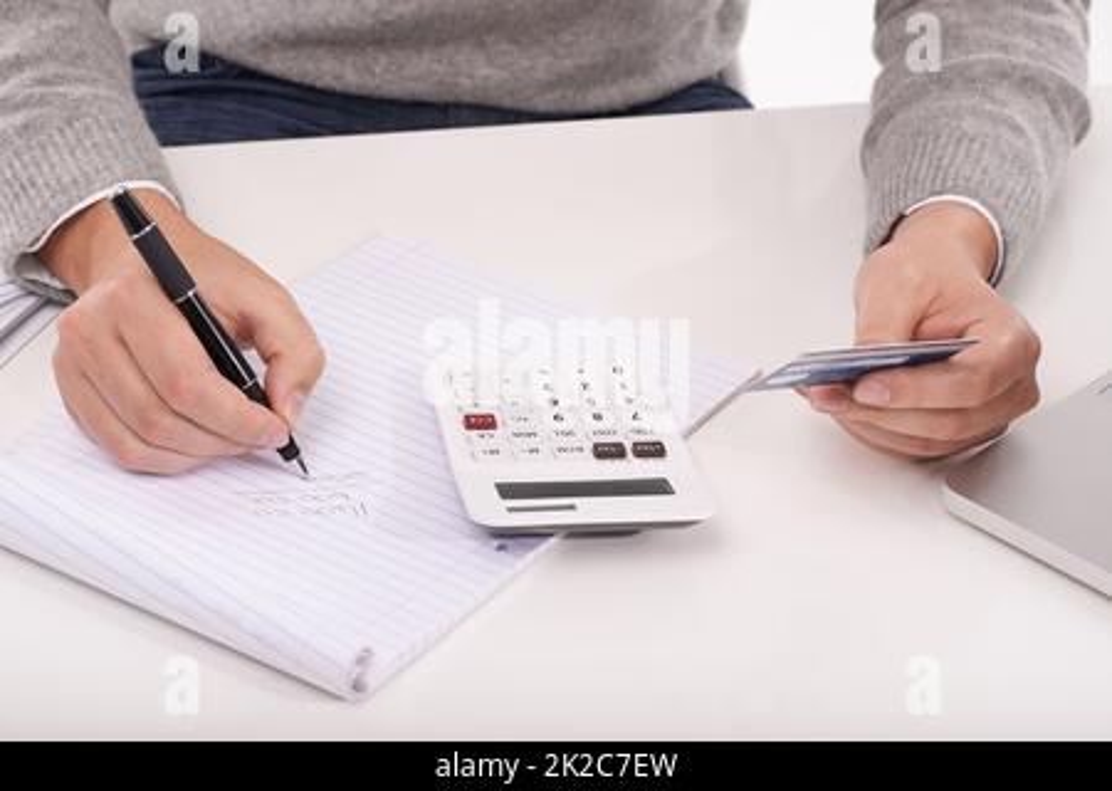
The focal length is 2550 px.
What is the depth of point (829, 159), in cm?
117.6
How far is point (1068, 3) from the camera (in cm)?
118.5
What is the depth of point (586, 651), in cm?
87.2
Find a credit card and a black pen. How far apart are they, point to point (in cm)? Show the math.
Credit card: at (853, 364), depth: about 93.3 cm
Black pen: at (193, 307), depth: about 94.9 cm
Offset in the image plane: about 24.5 cm
Depth offset = 94.9 - 93.3 = 1.6 cm
Distance = sqrt(offset in the image plane^2 + depth offset^2) = sqrt(24.5^2 + 1.6^2) = 24.6 cm
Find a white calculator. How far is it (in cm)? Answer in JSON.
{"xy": [567, 453], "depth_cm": 93.0}
